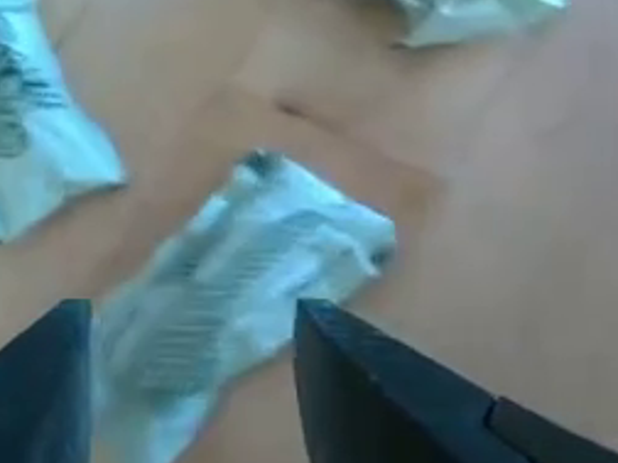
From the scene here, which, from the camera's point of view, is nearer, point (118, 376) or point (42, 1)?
point (118, 376)

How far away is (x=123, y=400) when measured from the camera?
0.121 meters

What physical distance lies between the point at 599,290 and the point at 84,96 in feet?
0.303

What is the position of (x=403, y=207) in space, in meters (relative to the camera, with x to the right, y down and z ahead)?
(0.015, -0.004, 0.138)

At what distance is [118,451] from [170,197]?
45mm

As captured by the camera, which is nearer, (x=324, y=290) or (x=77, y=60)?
(x=324, y=290)

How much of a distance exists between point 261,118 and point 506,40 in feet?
0.143

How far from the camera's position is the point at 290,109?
14.4 centimetres

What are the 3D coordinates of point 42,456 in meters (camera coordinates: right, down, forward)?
(-0.022, 0.019, 0.064)

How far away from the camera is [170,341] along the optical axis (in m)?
0.123

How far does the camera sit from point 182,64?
0.147 metres

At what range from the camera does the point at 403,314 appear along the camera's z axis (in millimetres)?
133

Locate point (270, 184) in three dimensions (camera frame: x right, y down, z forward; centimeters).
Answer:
(-0.7, -0.8, 13.5)

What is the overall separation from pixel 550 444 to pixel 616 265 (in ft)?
0.216

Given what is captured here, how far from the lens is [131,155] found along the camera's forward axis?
142mm

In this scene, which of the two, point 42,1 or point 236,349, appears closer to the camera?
point 236,349

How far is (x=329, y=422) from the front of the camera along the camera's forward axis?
3.82 inches

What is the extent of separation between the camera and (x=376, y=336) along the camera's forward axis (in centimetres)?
9.8

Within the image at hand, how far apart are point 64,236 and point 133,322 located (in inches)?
0.96

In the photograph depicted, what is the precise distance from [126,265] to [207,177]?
21mm

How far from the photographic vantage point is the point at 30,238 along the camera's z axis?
0.454 feet
